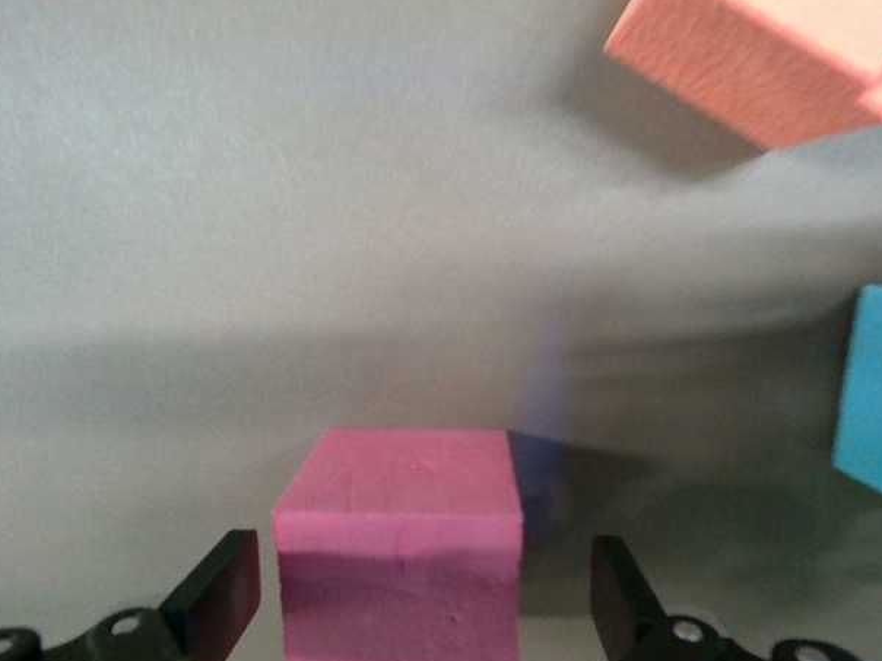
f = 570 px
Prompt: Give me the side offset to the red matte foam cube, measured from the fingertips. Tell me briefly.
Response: Close to 0.3 centimetres left.

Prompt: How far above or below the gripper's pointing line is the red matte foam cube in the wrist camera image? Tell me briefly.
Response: 2.0 centimetres up in the tool frame.

